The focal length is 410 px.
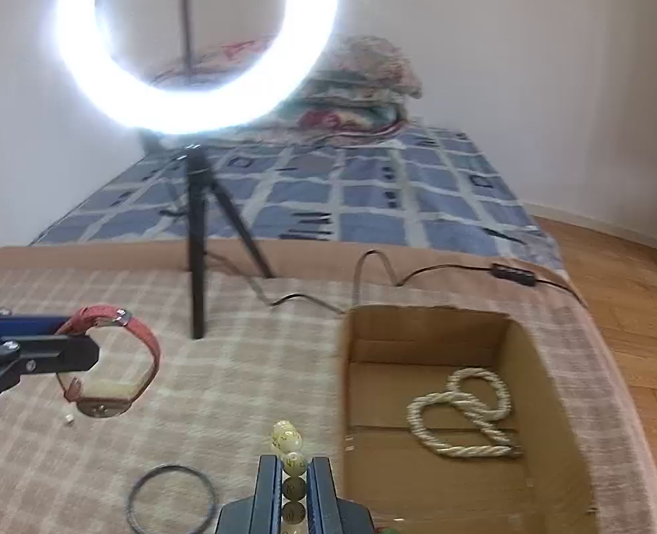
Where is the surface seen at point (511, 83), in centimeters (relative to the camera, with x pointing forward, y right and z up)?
(139.1, 71.1, 74.8)

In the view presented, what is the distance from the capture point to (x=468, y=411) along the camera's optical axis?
32.7cm

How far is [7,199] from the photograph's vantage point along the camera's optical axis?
24.69 inches

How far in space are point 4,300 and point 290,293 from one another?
17.16 inches

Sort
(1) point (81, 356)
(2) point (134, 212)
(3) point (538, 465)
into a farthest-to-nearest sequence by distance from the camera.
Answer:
1. (2) point (134, 212)
2. (3) point (538, 465)
3. (1) point (81, 356)

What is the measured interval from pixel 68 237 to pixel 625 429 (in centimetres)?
90.6

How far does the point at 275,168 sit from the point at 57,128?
52.2 cm

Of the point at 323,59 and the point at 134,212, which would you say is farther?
the point at 323,59

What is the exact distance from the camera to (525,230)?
0.733 metres

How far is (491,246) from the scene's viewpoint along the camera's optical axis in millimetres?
660

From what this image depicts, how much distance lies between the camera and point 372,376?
0.370 meters

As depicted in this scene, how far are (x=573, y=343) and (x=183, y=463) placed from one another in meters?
0.440

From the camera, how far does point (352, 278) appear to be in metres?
0.521

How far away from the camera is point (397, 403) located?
1.123 ft

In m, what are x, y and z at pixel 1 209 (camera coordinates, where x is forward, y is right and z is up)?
(0.611, -0.617, 0.152)

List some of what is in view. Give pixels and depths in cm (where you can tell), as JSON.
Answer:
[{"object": "watch", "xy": [113, 361], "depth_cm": 38.4}, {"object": "pale yellow bead bracelet", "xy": [292, 463]}, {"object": "small pearl earring", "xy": [69, 421], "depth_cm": 31.0}, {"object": "thick cream rope necklace", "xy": [465, 416]}, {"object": "black tripod", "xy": [197, 267], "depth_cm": 42.5}, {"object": "open box", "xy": [525, 348], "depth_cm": 33.7}]

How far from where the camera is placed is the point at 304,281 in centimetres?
51.3

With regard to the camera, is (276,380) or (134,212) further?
(134,212)
